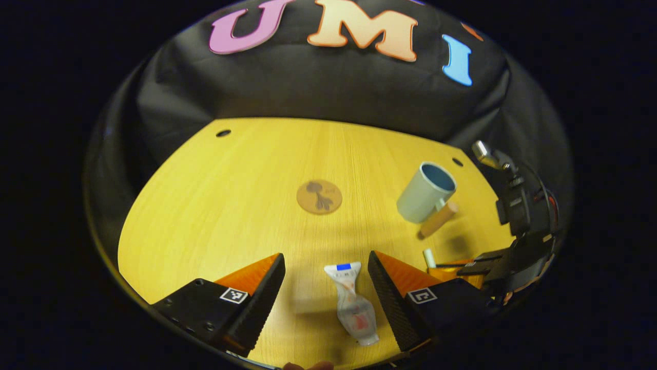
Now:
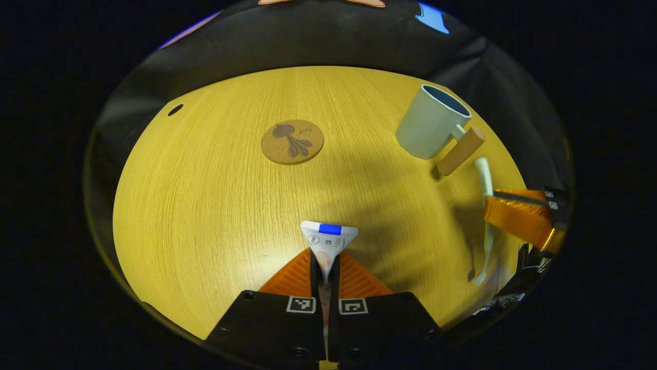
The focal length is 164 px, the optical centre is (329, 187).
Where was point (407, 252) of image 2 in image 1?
hidden
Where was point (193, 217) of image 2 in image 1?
[231, 233]
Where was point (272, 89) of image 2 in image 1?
[310, 145]
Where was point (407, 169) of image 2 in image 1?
[398, 230]
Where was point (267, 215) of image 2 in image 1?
[291, 245]
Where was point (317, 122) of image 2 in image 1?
[340, 184]
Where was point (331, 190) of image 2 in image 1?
[340, 239]
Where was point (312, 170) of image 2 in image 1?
[329, 221]
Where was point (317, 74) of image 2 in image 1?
[348, 136]
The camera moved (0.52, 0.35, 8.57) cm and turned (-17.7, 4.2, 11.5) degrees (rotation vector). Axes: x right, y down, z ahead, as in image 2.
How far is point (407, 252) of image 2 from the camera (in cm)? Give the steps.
In image 1: hidden, so can't triangulate
Estimated depth ≈ 15.7 cm
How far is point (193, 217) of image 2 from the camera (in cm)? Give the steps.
In image 1: (231, 233)
Lens distortion: too large to triangulate
Estimated depth ≈ 15.2 cm
